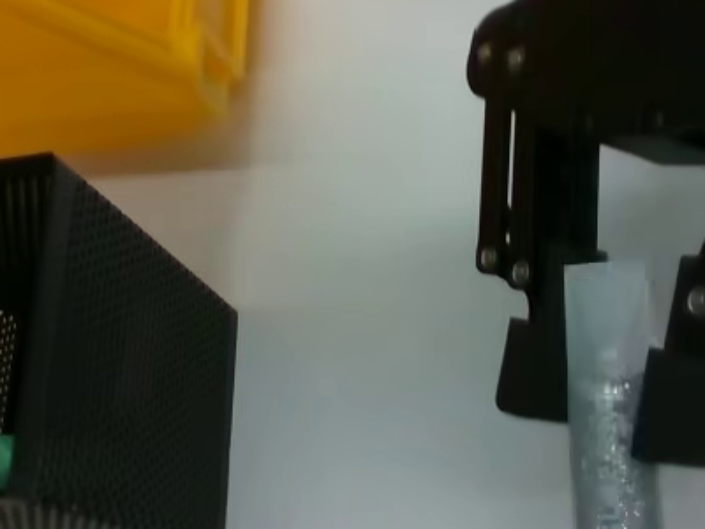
Estimate the camera's range to the surface at (198, 450). about 27.7 cm
What is the direct line distance between the surface at (638, 351) and the yellow trash can seen at (30, 25)? about 16.4 cm
Which is more close to camera, the surface at (638, 351) or the yellow trash can seen at (30, 25)? the surface at (638, 351)
Tell me the distance from the camera to the surface at (439, 208). about 31.2 cm
Give me the depth of the surface at (50, 20). about 25.9 cm
